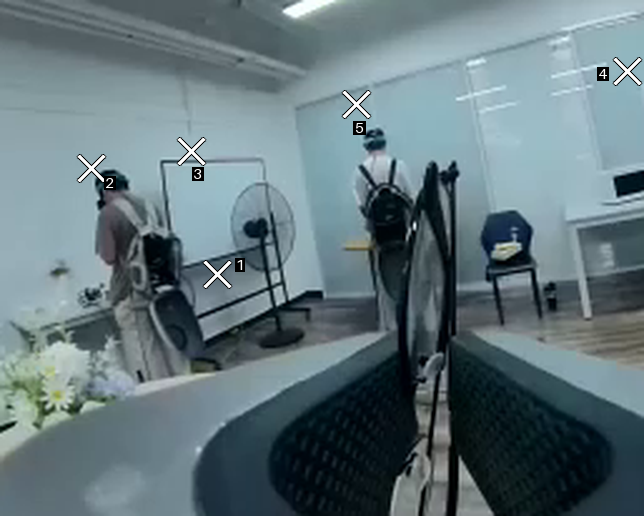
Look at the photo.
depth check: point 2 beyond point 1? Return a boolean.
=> False
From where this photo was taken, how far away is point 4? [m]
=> 2.26 meters.
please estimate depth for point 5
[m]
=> 3.85 meters.
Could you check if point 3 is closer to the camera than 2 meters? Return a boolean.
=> False
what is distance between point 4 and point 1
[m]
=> 4.22 meters.
